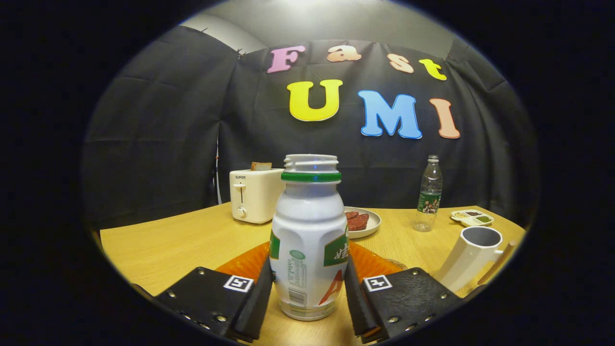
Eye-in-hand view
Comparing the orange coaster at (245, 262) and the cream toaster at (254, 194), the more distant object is the cream toaster.
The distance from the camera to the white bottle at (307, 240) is 8.3cm.
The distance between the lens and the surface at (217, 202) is 88.5cm.
